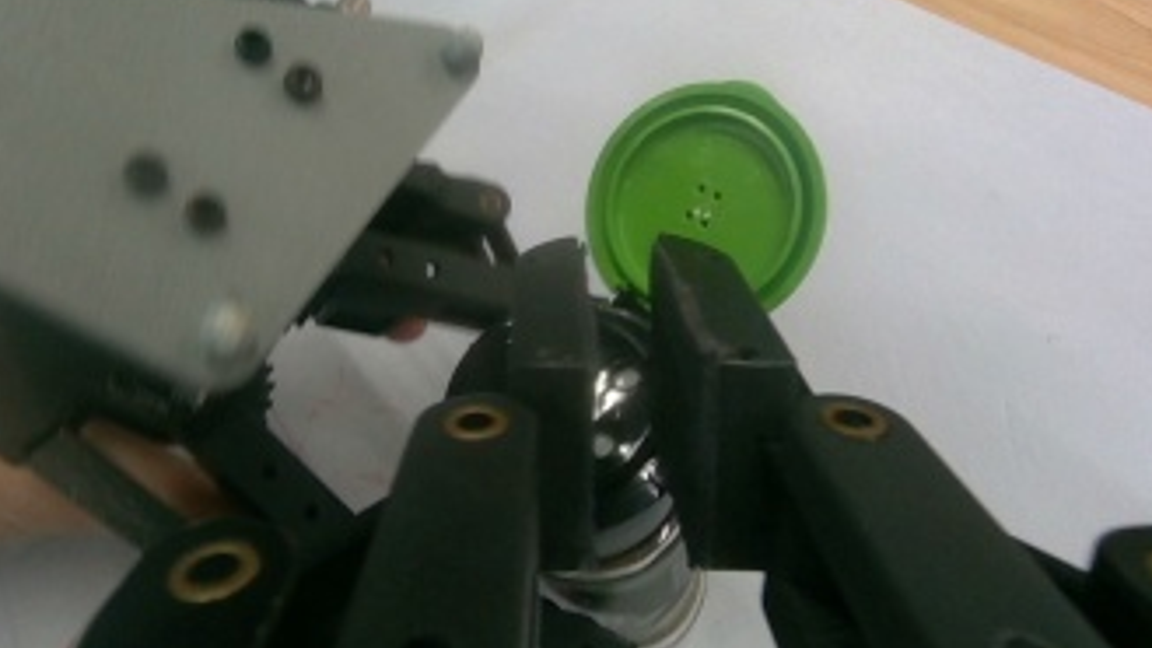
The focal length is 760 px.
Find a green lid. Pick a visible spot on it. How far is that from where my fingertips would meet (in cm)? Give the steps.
Where the fingertips would meet: at (608, 302), depth: about 11.2 cm
Green lid: at (709, 190), depth: about 12.8 cm
Ahead = object depth - fingertip depth = 12.8 - 11.2 = 1.6 cm
Right of the fingertips: about 1.8 cm
Down from the fingertips: about -1.8 cm
Straight-line distance = sqrt(ahead^2 + right^2 + down^2) = sqrt(1.6^2 + 1.8^2 + (-1.8)^2) = 3.0 cm
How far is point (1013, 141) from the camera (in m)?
0.26
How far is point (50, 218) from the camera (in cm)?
5.9
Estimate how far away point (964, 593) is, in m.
0.06
